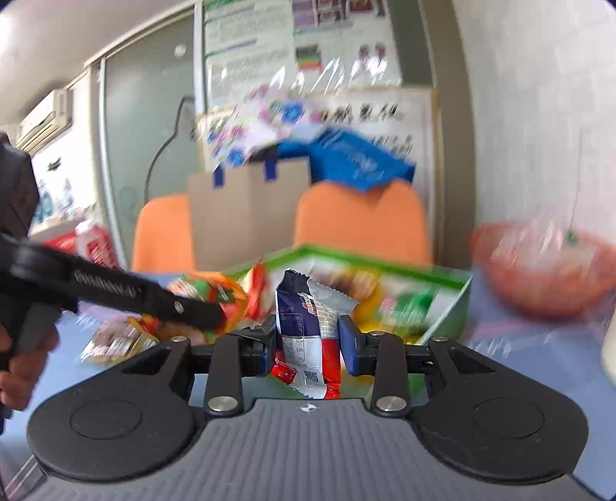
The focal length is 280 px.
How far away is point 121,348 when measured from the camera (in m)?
0.286

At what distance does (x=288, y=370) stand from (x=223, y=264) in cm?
85.2

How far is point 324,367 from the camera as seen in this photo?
0.388 ft

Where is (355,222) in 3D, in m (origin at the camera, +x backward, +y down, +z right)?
(-0.733, -0.073, 0.117)

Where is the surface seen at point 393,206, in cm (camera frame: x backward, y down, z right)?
(-71.7, -11.3, 21.4)

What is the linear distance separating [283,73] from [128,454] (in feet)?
3.803

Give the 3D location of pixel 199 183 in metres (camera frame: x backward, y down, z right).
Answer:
(-0.889, -0.222, -0.369)

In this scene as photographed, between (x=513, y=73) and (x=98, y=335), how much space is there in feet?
3.268

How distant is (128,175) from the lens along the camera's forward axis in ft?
4.167

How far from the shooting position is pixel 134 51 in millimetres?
1024

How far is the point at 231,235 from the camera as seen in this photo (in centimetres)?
90.2

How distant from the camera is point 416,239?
697 mm

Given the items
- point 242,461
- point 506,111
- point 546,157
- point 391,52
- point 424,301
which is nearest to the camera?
point 242,461

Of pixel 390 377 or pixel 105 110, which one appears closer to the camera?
pixel 390 377

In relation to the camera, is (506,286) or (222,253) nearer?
(506,286)

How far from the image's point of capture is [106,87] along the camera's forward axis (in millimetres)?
1123

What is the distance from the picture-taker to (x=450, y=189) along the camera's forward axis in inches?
37.81

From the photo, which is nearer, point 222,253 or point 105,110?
point 222,253

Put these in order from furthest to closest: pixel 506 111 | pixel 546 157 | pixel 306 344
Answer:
pixel 506 111
pixel 546 157
pixel 306 344

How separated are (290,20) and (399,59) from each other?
45.2cm

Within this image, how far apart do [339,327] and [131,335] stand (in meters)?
0.323

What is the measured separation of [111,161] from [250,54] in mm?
978

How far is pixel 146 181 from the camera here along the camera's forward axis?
4.121 feet
